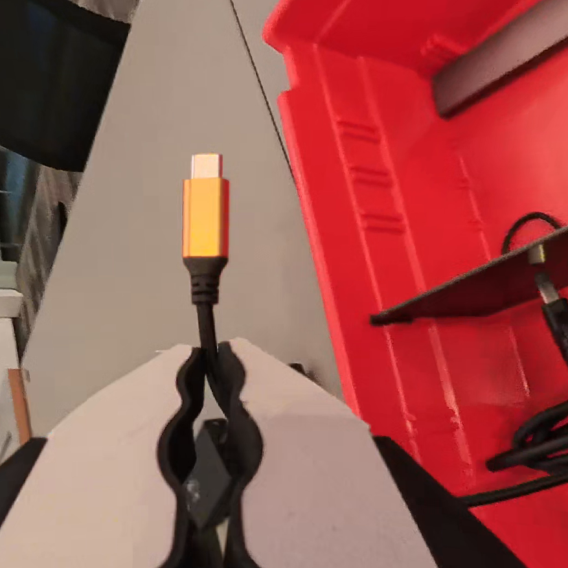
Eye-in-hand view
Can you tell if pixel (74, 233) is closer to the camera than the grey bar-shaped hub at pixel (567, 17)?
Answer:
Nope.
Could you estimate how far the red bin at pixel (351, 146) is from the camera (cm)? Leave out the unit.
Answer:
26.9
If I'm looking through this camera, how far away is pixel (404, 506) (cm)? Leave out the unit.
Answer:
7.8
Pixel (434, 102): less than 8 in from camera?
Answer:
Nope.
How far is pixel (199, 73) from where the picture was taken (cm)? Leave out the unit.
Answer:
55.4
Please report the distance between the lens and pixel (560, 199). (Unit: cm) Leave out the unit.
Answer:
26.2
